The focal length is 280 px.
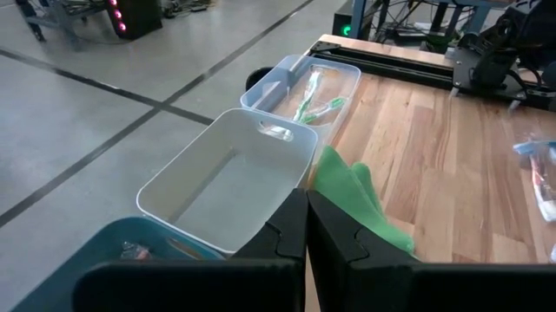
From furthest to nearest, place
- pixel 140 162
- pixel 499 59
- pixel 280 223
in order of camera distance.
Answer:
pixel 140 162 → pixel 499 59 → pixel 280 223

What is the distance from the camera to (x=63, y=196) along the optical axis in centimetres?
148.1

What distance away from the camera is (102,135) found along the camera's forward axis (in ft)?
6.121

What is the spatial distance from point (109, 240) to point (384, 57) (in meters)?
0.661

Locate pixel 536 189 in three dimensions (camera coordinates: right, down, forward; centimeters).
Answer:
(36.0, 4.4, 39.0)

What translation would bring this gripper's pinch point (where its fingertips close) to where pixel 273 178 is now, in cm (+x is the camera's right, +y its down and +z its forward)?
(-1.9, 1.1, 29.2)

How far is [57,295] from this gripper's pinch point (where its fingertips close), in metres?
0.250

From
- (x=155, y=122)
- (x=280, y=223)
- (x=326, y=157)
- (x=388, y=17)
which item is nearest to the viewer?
(x=280, y=223)

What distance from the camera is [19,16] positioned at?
3.450 m

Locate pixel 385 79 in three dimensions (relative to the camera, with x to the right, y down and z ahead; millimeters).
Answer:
(234, -176, 622)

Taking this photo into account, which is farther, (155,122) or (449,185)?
(155,122)

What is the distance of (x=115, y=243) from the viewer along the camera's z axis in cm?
26.6

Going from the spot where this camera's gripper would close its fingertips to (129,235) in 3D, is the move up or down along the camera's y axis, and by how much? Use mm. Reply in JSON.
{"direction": "down", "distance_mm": 56}

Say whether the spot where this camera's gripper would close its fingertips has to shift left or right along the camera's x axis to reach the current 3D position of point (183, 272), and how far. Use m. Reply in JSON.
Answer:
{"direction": "left", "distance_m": 0.022}

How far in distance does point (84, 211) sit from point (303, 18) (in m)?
3.332

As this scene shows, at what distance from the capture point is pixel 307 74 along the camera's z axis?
1.852 ft

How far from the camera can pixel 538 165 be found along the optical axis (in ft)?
1.387

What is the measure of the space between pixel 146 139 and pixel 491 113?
182.8 centimetres

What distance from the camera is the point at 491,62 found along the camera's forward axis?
1.740ft

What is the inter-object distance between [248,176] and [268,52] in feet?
8.943

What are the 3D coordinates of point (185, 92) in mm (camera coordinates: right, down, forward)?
(-770, -540, 2293)

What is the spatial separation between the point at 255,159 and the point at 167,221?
0.154m

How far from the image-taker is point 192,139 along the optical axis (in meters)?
1.845

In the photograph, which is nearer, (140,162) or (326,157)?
(326,157)

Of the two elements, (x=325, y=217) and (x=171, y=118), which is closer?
(x=325, y=217)

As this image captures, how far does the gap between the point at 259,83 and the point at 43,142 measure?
1.998 m

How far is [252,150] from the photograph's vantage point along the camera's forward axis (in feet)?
1.402
